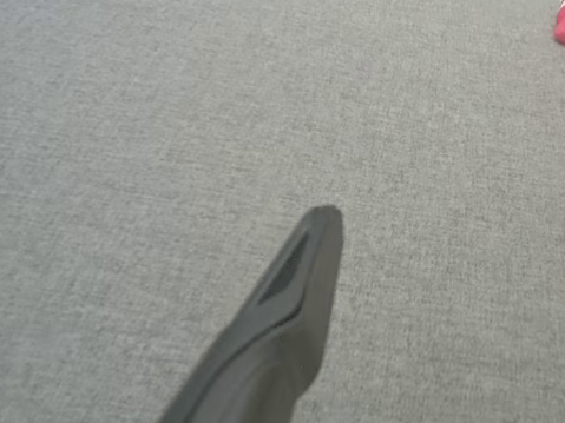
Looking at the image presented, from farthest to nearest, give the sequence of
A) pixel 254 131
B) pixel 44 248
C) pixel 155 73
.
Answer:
1. pixel 155 73
2. pixel 254 131
3. pixel 44 248

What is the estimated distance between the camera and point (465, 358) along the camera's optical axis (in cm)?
16.8

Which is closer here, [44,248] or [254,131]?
[44,248]

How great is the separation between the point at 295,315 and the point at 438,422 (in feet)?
0.315

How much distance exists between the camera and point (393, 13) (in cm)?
29.0

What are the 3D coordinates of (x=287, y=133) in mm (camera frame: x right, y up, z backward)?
(2, 30, -227)

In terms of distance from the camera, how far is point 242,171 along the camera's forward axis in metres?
0.216

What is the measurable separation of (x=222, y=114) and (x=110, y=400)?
0.110 m

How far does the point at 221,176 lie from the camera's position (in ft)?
0.703

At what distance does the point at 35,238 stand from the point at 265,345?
5.53 inches

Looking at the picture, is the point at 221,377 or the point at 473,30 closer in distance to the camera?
the point at 221,377

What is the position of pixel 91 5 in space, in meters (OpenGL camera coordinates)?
(-0.084, 0.094, -0.288)

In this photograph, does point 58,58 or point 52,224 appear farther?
point 58,58

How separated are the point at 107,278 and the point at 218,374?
0.122 metres

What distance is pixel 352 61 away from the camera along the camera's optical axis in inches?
10.20

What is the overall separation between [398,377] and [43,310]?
10.1 centimetres

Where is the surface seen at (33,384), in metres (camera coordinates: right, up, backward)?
(-0.061, -0.044, -0.172)

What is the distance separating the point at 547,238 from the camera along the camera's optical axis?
7.57 inches

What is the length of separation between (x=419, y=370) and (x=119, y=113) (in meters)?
0.146

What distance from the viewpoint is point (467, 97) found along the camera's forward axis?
243 millimetres

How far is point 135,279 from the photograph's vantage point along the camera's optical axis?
18.9cm

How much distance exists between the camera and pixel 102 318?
182 mm

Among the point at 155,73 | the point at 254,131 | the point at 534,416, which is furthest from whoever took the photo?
the point at 155,73
